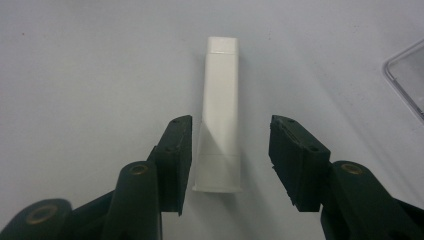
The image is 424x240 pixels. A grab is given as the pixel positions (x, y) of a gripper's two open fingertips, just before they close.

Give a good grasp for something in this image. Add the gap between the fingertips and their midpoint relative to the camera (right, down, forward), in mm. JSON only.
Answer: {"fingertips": [[185, 112], [252, 115]], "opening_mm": 41, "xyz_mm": [4, -4, 134]}

